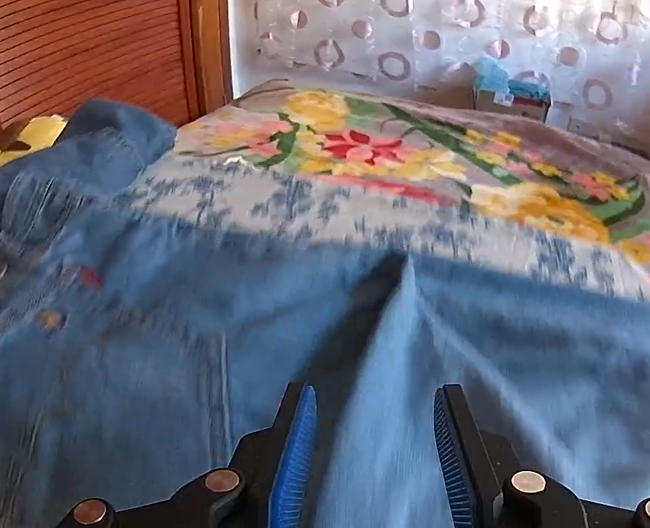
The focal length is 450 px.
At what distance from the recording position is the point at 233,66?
2275 millimetres

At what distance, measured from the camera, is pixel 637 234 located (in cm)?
85.6

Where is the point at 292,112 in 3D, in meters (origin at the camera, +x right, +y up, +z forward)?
(-0.098, 0.432, 1.266)

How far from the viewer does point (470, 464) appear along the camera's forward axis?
7.9 centimetres

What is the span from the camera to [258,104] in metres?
1.314

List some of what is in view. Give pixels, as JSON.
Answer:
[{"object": "denim pants", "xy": [450, 340]}]

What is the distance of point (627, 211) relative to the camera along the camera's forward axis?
92.9cm

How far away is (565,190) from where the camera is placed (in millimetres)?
991

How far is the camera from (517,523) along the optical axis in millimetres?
64

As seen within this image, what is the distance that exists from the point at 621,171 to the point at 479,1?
102.6 cm

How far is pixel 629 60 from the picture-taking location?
1.451 meters

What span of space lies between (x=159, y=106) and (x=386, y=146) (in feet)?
2.213

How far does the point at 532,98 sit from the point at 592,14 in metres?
0.480

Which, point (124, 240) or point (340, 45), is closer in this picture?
point (124, 240)

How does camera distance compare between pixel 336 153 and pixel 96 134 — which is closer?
pixel 96 134

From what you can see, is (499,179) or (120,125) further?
(499,179)

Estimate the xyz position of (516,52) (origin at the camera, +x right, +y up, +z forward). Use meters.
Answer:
(0.793, 0.921, 1.691)

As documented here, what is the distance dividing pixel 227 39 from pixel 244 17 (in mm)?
143
